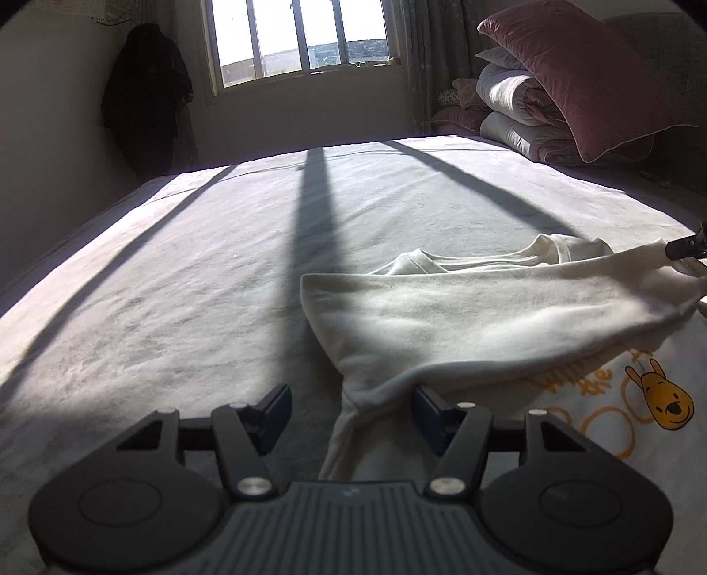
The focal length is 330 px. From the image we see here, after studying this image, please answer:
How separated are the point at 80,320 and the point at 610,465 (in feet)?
1.478

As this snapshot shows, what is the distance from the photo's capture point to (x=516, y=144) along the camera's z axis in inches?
32.62

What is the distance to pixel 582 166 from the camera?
656mm

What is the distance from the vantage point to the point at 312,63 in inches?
75.92

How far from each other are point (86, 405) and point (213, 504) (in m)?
0.219

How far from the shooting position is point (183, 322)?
26.2 cm

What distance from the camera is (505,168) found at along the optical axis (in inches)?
25.16

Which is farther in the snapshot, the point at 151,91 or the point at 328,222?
the point at 151,91

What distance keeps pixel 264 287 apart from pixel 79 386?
0.194 meters

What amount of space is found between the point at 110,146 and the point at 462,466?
242.7 cm

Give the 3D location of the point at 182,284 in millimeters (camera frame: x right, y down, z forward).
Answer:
(-184, -30, 325)

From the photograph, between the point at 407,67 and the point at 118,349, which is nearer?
the point at 118,349

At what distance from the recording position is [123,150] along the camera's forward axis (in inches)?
61.63

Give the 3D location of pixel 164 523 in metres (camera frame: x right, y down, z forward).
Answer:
(-0.035, 0.039, 0.044)

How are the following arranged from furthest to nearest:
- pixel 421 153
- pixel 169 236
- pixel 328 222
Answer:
pixel 421 153
pixel 169 236
pixel 328 222

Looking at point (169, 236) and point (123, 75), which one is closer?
point (169, 236)

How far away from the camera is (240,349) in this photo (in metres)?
0.224

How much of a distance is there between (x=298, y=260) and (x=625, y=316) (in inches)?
11.87

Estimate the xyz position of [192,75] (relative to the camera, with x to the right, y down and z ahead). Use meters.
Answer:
(-1.163, -1.729, 1.749)

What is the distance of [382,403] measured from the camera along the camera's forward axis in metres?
0.145

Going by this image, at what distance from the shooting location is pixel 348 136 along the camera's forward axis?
2.118 meters

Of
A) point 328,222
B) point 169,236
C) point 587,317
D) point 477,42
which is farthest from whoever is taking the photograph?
point 477,42

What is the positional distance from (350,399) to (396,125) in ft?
7.815
